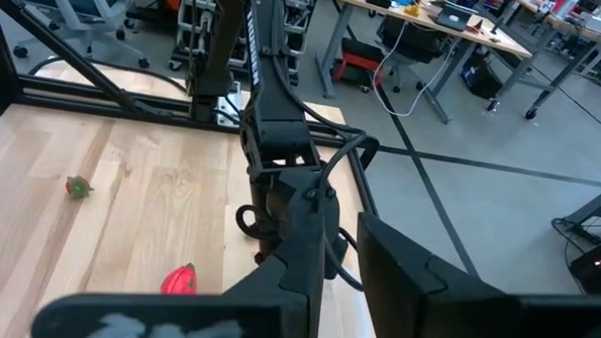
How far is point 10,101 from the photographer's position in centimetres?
64.2

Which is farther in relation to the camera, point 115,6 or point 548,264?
point 548,264

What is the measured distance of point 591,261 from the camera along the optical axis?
204.1cm

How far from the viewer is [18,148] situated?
22.91 inches

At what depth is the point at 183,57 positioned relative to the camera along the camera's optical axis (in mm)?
2431

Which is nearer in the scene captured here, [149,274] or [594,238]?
[149,274]

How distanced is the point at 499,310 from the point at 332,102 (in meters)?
2.764

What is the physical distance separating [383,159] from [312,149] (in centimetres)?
209.6

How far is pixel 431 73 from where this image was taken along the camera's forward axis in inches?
144.58

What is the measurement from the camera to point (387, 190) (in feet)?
7.079

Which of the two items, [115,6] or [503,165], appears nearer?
[115,6]

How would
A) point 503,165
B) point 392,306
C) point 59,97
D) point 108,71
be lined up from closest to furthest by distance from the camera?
point 392,306, point 59,97, point 108,71, point 503,165

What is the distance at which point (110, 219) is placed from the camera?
0.542 metres

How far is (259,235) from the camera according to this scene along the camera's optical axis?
15.78 inches

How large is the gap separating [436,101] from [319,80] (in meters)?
1.269

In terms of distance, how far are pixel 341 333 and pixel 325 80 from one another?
2.549 m

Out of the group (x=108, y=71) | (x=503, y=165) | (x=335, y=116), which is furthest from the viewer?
(x=503, y=165)

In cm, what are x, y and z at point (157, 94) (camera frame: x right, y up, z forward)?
(-33.9, 17.7, 77.9)

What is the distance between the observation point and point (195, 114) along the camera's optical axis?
738 millimetres

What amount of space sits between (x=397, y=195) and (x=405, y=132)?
0.815 meters

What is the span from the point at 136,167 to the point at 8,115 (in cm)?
26.0

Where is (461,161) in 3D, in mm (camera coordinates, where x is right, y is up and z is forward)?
(1342, 59, 2689)

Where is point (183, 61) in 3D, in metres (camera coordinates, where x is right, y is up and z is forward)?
(-0.866, 0.800, 2.433)
